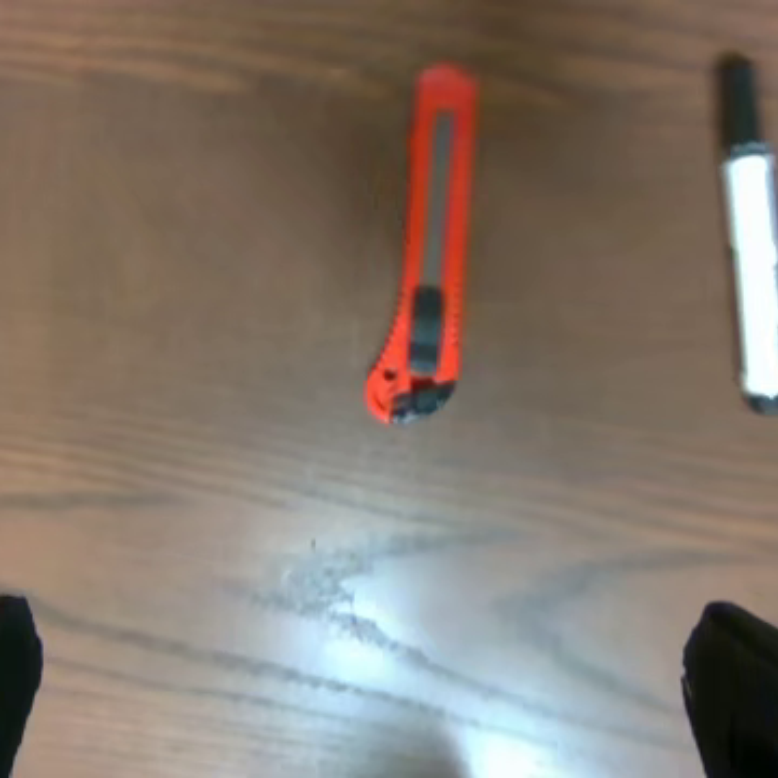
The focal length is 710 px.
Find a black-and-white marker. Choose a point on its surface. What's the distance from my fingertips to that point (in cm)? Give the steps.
Where the fingertips would meet: pixel (347, 638), depth ≈ 9.5 cm
Black-and-white marker: pixel (750, 197), depth ≈ 27.5 cm
Ahead = object depth - fingertip depth = 27.5 - 9.5 = 18.0 cm
Right of the fingertips ≈ 15.7 cm
Down from the fingertips ≈ -10.9 cm
Distance = sqrt(ahead^2 + right^2 + down^2) = sqrt(18.0^2 + 15.7^2 + (-10.9)^2) = 26.3 cm
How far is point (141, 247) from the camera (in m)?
0.314
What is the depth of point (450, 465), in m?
0.303
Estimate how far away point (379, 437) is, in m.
0.306
